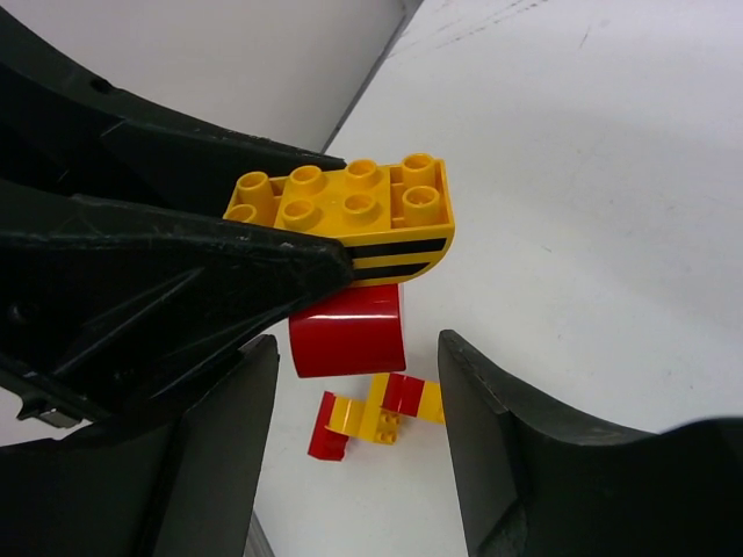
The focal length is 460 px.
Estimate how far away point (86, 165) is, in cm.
14.0
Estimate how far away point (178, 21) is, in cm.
57.7
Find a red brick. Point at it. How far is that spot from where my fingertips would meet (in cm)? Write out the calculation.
Where the fingertips would meet: at (357, 341), depth ≈ 14.9 cm
Red brick: at (346, 331), depth ≈ 12.6 cm
Forward = object depth − fingertip depth = 12.6 − 14.9 = -2.3 cm
Right of the fingertips ≈ -0.2 cm
Down from the fingertips ≈ -0.6 cm
Straight-line distance = √(forward² + right² + down²) = √((-2.3)² + (-0.2)² + (-0.6)²) = 2.4 cm
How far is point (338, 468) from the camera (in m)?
0.475
